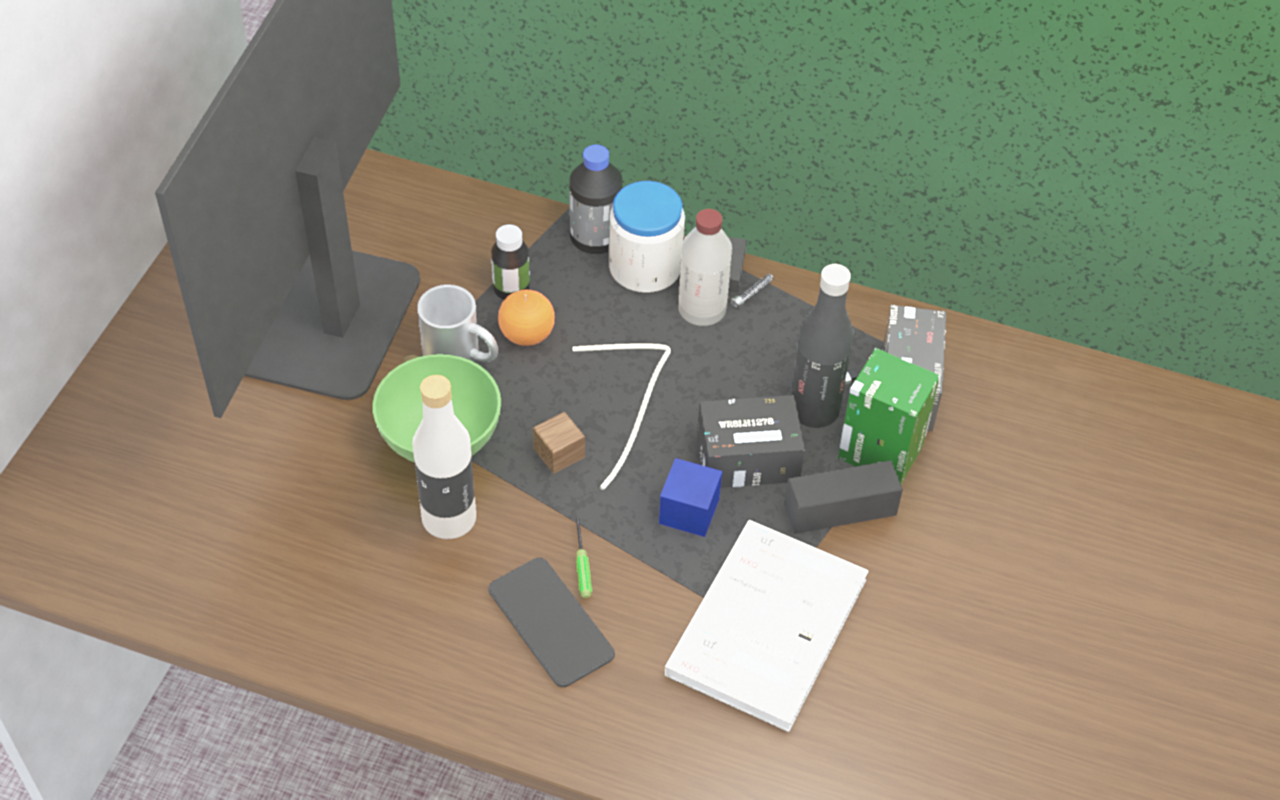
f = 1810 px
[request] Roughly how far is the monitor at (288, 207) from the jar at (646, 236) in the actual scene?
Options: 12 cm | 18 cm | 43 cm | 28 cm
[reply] 43 cm
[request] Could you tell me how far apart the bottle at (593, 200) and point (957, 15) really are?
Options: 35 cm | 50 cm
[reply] 50 cm
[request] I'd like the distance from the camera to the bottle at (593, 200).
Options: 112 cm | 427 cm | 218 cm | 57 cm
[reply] 218 cm
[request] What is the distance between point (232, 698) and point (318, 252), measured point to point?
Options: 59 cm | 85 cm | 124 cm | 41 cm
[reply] 85 cm
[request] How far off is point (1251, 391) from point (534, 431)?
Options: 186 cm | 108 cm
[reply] 108 cm
